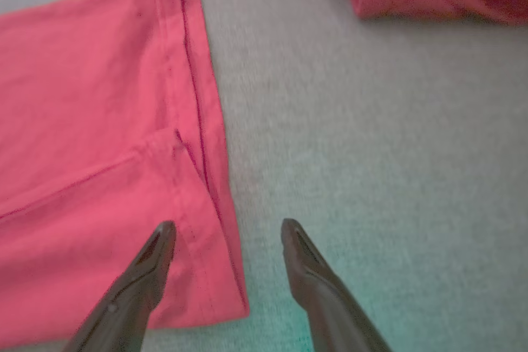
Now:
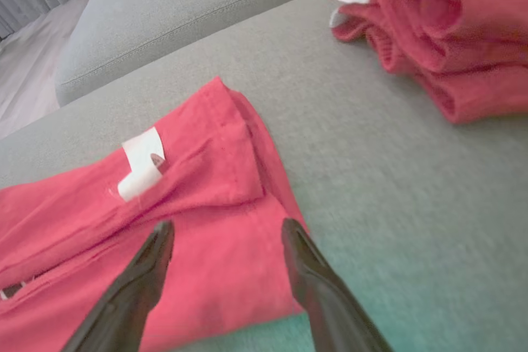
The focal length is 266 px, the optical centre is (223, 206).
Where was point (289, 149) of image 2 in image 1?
[218, 26]
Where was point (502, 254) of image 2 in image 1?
[368, 114]
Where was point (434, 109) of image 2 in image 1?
[348, 6]
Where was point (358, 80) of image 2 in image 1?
out of view
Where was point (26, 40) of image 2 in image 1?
out of view
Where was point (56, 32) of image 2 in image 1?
out of view
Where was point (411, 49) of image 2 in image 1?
out of view
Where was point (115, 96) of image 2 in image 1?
out of view
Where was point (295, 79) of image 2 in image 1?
out of view
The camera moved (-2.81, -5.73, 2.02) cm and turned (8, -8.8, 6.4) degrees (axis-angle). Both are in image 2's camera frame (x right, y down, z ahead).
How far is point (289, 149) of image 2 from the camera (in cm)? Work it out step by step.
In image 1: (218, 26)
Lens distortion: small
Corrected for the turn = (218, 26) rotated by (-8, 8.8, -6.4) degrees = (241, 75)
Shift in y = 75 - 149 = -74 px
Pixels from centre = 75 - 206 = -131 px
Depth = (focal length * move down - pixels from centre * move ahead) / shift = (266 * (-5.73) - (-131) * 2.02) / (-74) = (-1524.18 - (-264.62)) / (-74) = -1259.56 / (-74) = 17.0 cm
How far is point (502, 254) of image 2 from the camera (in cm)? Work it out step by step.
In image 1: (368, 114)
Lens distortion: too large to triangulate
Estimated depth: about 10.6 cm
